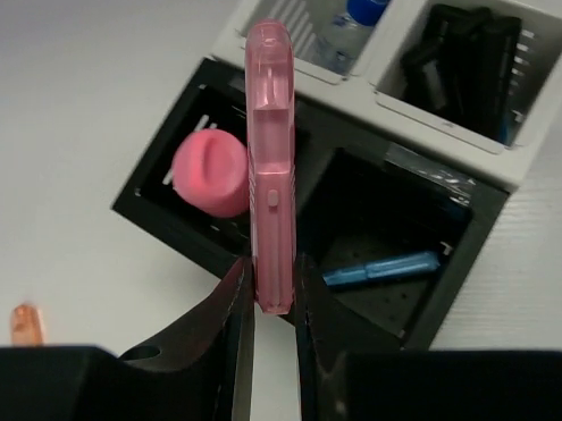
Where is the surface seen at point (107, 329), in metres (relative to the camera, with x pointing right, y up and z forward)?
(-0.149, -0.103, 0.389)

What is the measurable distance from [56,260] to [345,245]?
0.27m

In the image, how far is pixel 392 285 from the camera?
32.8 centimetres

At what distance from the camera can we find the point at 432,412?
0.03 metres

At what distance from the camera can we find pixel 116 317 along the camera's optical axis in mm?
390

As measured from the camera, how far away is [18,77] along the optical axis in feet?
1.58

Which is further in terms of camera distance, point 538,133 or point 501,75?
point 501,75

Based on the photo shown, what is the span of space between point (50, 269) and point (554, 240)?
0.42 metres

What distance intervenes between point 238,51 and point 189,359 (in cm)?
22.7

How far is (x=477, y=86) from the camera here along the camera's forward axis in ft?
0.81

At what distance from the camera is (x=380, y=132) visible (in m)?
0.23

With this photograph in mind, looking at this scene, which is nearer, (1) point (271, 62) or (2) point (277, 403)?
(1) point (271, 62)

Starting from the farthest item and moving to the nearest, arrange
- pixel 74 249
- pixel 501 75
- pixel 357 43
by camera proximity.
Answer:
pixel 74 249 → pixel 357 43 → pixel 501 75

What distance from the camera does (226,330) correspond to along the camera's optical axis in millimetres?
87

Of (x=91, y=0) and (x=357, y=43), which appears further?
(x=91, y=0)

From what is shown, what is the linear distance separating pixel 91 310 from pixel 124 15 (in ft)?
0.98

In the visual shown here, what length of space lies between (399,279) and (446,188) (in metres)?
0.13

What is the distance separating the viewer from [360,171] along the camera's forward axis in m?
0.25

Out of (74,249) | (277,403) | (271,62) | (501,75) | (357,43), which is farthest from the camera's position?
(74,249)

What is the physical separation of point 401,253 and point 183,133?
0.589 ft

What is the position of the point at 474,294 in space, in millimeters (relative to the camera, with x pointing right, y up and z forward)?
(140, -61, 320)

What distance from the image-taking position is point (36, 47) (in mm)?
486

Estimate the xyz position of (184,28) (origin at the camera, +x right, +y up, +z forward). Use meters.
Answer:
(-0.094, 0.178, 0.440)
